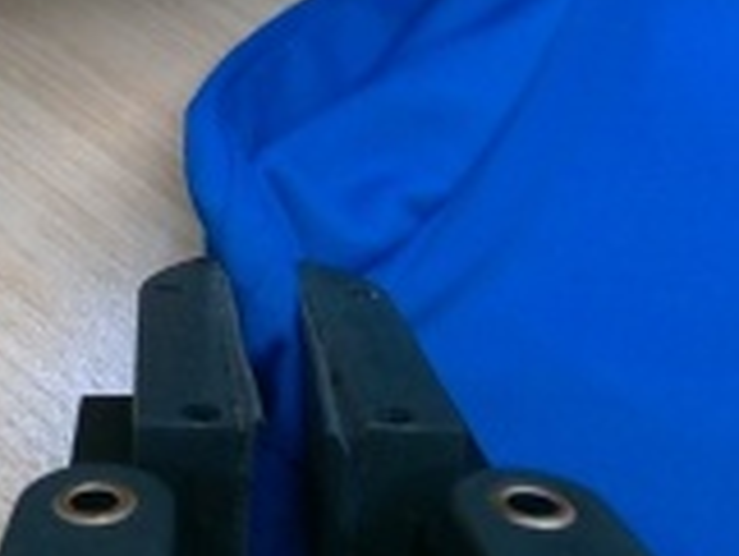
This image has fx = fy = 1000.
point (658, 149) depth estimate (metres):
0.14
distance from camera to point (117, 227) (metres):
0.13
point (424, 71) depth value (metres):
0.14
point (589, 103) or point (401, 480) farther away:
point (589, 103)
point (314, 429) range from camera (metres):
0.08
